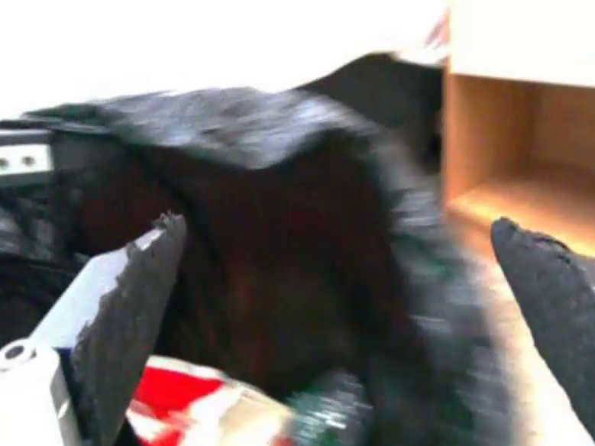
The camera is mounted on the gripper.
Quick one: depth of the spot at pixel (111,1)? ~442 millimeters
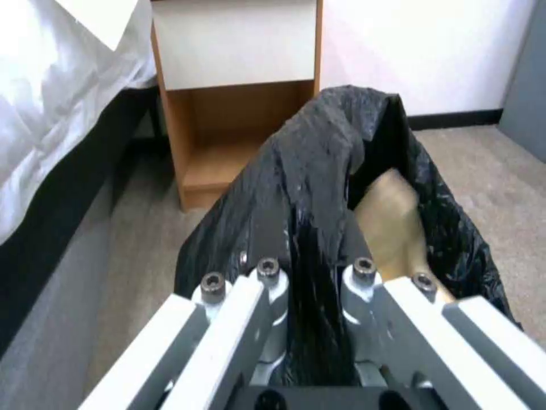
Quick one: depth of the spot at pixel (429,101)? ~1095 millimeters
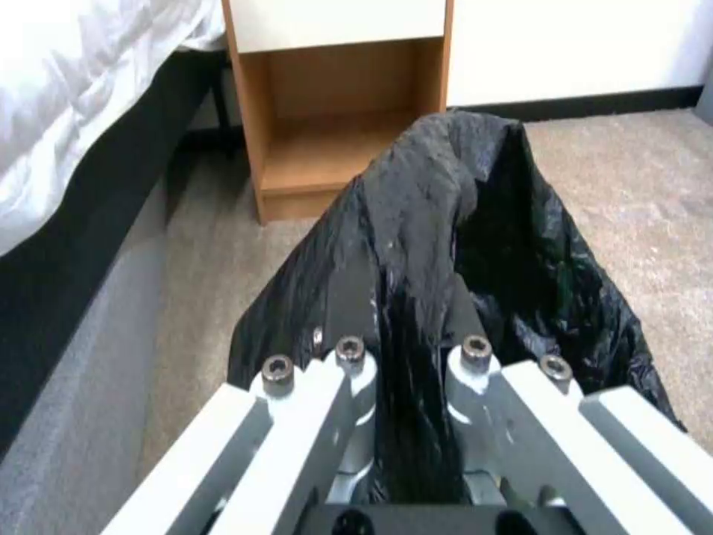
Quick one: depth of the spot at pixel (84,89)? ~317 millimeters
